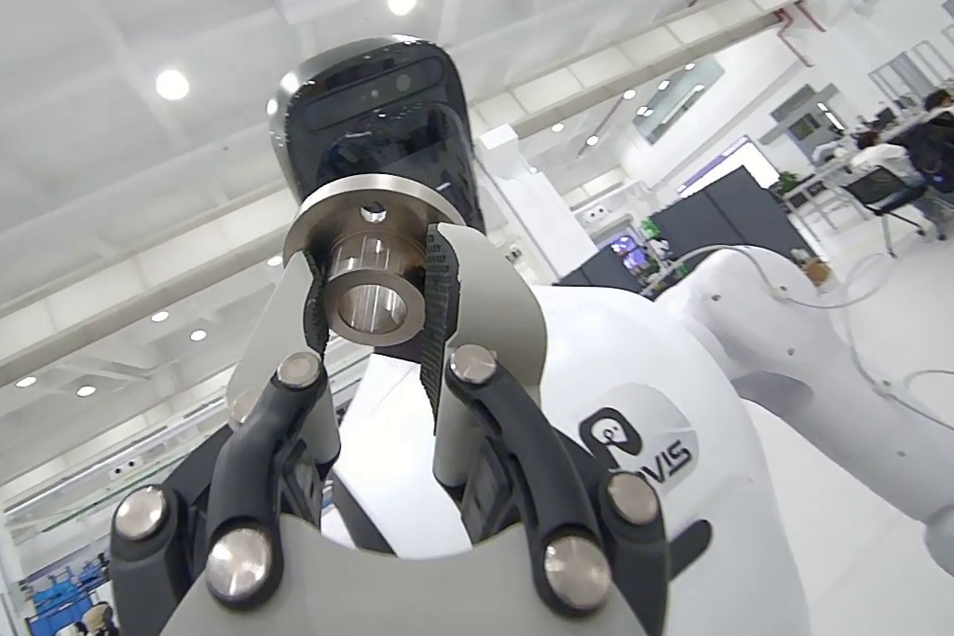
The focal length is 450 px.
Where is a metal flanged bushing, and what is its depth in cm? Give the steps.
Location: (364, 229)
Endpoints: (335, 332), (394, 177)
Apparent size = √((394 - 335)² + (332 - 177)²) = 166 px
Physical size ≈ 4.9 cm
Depth = focal length · physical size / apparent size = 450 · 4.9 / 166 = 13.3 cm
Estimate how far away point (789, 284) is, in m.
0.355
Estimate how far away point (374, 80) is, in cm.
31.4
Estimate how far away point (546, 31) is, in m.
4.951
